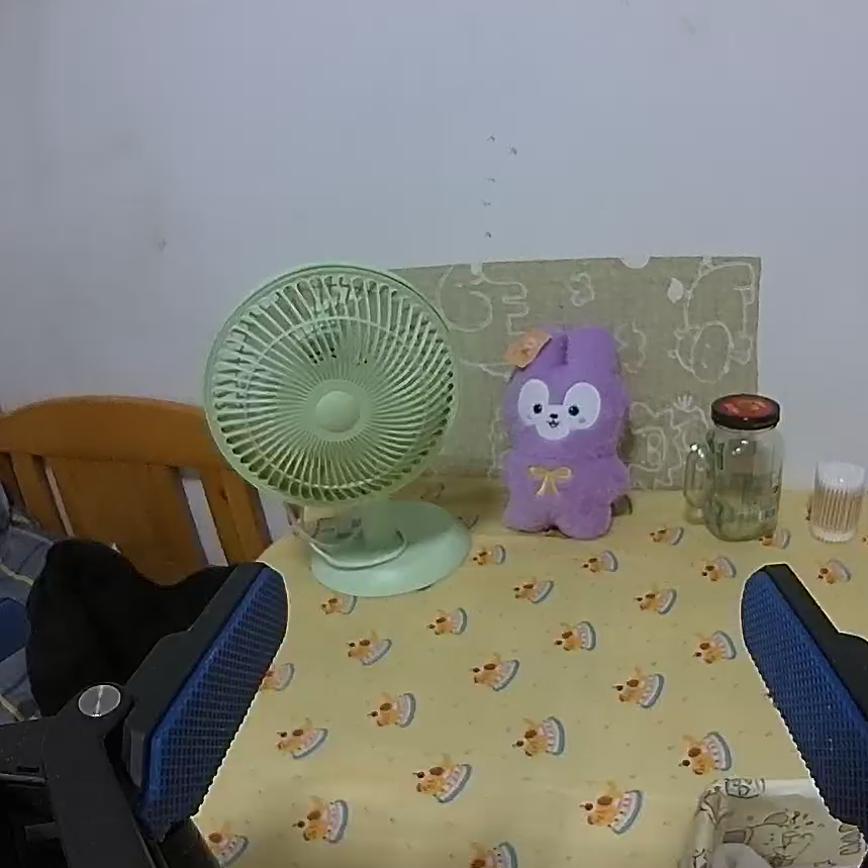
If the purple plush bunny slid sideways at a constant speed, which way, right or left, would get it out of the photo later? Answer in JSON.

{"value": "left"}

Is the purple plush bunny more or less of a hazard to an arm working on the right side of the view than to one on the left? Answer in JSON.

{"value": "more"}

